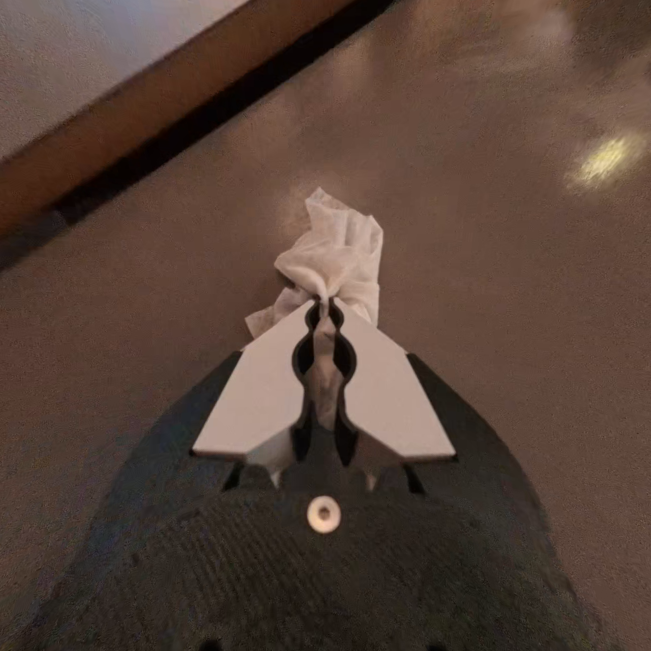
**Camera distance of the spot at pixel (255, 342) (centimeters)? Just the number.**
10.0

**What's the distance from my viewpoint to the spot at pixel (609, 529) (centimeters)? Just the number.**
13.2

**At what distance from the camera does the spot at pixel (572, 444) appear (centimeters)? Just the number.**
13.8

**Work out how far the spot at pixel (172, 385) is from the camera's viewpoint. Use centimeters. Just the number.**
15.1

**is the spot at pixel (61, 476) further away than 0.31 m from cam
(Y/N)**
N

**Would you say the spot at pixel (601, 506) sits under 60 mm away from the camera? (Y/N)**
N

